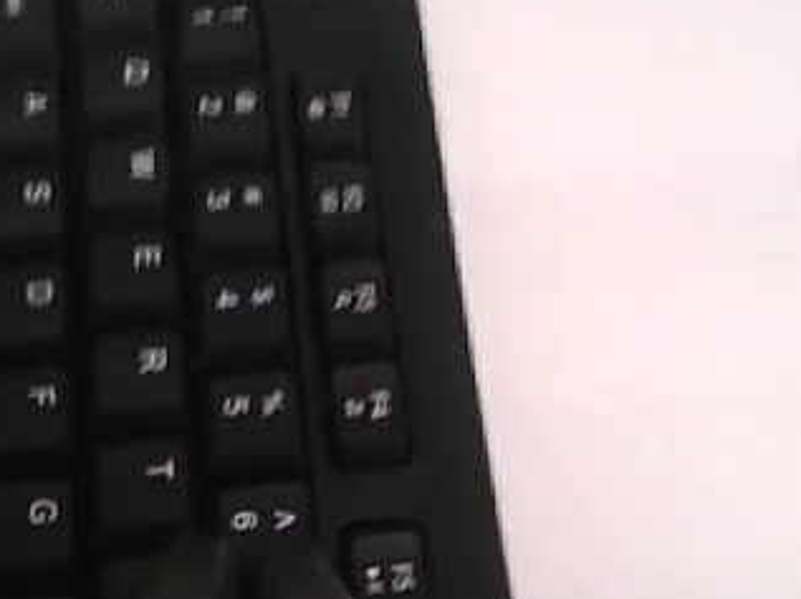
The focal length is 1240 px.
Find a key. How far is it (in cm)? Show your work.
Position in the image: (367, 408)
Opposite edges: (361, 368), (374, 465)
Span in the image = √((374 − 361)² + (465 − 368)²) = 98 px
Physical span ≈ 1.6 cm
Distance from the camera = focal length × physical span / span in the image = 1240 × 1.6 / 98 = 20.2 cm
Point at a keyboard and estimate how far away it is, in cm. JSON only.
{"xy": [54, 269], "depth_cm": 21.5}
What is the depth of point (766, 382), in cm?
23.1
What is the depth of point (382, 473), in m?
0.203
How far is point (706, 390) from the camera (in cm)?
23.1
